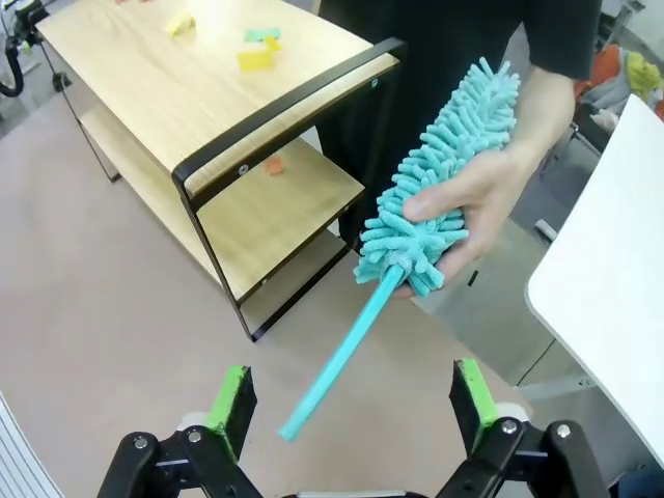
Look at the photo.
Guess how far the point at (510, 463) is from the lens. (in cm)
Depth: 8.4 cm.
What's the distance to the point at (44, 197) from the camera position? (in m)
Estimated at 0.567 m.
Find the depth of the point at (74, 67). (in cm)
24.6 cm from the camera.
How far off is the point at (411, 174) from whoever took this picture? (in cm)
Roughly 27.1 cm from the viewpoint.
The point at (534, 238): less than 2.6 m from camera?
yes
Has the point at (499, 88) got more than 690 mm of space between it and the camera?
no
